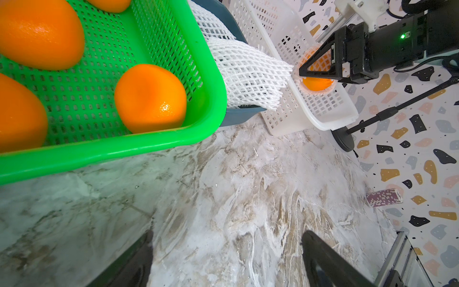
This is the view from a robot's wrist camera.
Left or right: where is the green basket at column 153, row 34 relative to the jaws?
Left.
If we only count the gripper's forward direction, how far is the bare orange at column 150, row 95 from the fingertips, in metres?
0.096 metres more.
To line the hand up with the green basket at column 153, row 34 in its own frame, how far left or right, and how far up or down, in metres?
Shift 0.101 metres to the left and 0.120 metres up.
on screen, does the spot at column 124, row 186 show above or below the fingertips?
The spot at column 124, row 186 appears above the fingertips in the photo.
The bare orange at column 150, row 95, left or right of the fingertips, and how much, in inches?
I'd say 2.8 inches to the left.
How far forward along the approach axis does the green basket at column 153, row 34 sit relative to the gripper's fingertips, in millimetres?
About 204 millimetres.
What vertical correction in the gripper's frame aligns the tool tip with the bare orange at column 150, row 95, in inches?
In the gripper frame, the vertical correction needed to align with the bare orange at column 150, row 95 is 2.4 inches up.
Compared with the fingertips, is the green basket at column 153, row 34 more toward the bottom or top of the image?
The green basket at column 153, row 34 is nearer the top of the image than the fingertips.
